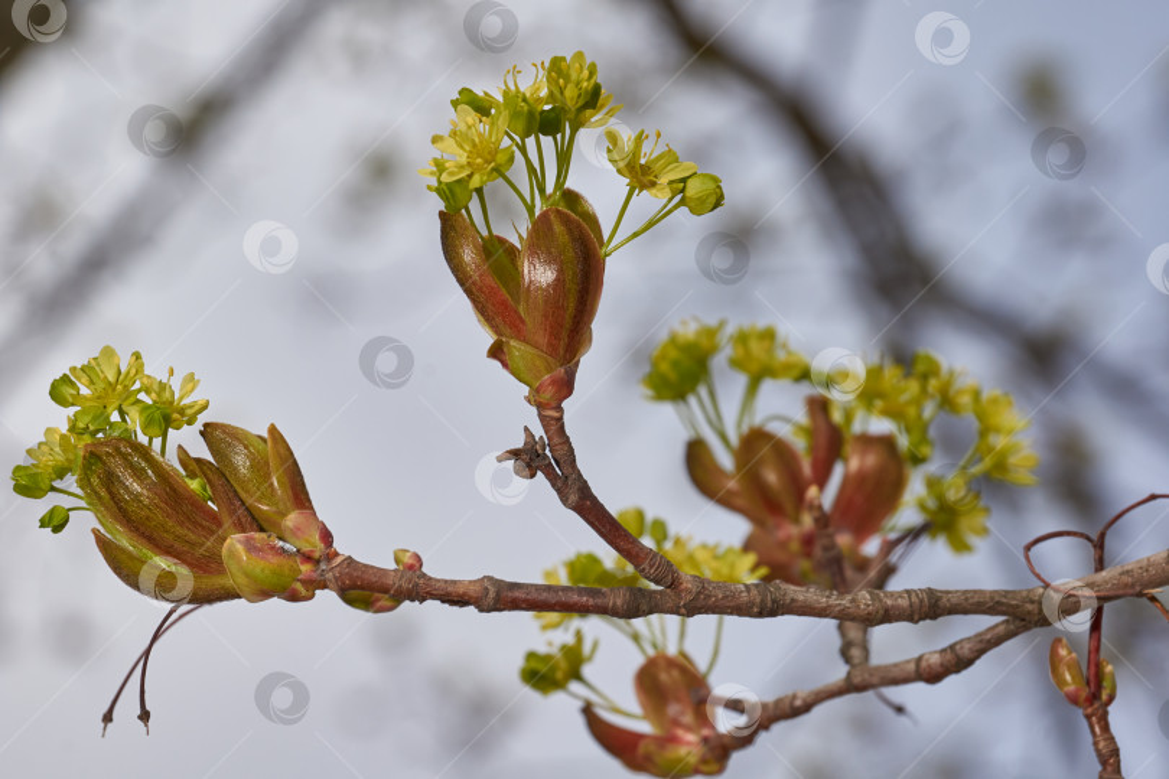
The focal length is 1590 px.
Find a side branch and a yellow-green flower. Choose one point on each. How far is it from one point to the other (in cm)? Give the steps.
Side branch: at (891, 674), depth ≈ 23.4 cm
Yellow-green flower: at (100, 383), depth ≈ 19.5 cm
Difference across the image ≈ 11.2 cm
Depth difference = 23.4 - 19.5 = 3.9 cm
Total distance = √(difference across the image² + depth difference²) = √(11.2² + 3.9²) = 11.9 cm
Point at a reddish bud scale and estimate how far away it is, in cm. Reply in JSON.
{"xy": [533, 292], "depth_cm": 18.6}
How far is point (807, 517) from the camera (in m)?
0.281
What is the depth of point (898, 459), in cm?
28.4
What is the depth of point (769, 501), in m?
0.282
